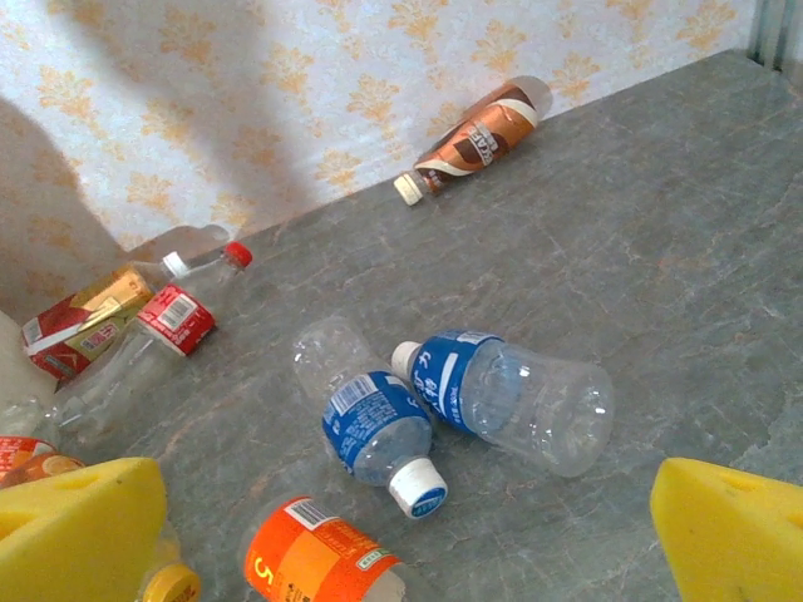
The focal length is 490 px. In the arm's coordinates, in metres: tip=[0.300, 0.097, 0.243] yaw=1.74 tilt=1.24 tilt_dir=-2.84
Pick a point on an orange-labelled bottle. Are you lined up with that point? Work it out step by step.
Orange-labelled bottle: pixel (320, 552)
Spot straight below the gripper: below the picture
Gap right in the picture ≈ -0.115 m
Gap up in the picture ≈ 0.044 m
Picture right, in the arm's axes = (cos(yaw), sin(yaw)) = (cos(1.74), sin(1.74)) = (-0.168, 0.986)
Picture up, in the arm's axes = (-sin(yaw), cos(yaw)) = (-0.986, -0.168)
Move = gap right × picture right + gap up × picture up = -0.115 × (-0.168, 0.986) + 0.044 × (-0.986, -0.168) = (-0.024, -0.121) m
New position = tip + move = (0.300, 0.097) + (-0.024, -0.121) = (0.276, -0.024) m
Length of the move = √((-0.024)² + (-0.121)²) = 0.123 m
Lined up (within 0.02 m)? 0.123 ≥ 0.02, so no
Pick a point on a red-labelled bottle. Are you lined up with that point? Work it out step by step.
Red-labelled bottle: pixel (176, 320)
Spot straight below the gripper: below the picture
Gap right in the picture ≈ -0.305 m
Gap up in the picture ≈ 0.272 m
Picture right, in the arm's axes = (cos(yaw), sin(yaw)) = (cos(1.74), sin(1.74)) = (-0.168, 0.986)
Picture up, in the arm's axes = (-sin(yaw), cos(yaw)) = (-0.986, -0.168)
Move = gap right × picture right + gap up × picture up = -0.305 × (-0.168, 0.986) + 0.272 × (-0.986, -0.168) = (-0.217, -0.346) m
New position = tip + move = (0.300, 0.097) + (-0.217, -0.346) = (0.083, -0.249) m
Length of the move = √((-0.217)² + (-0.346)²) = 0.408 m
Lined up (within 0.02 m)? 0.408 ≥ 0.02, so no
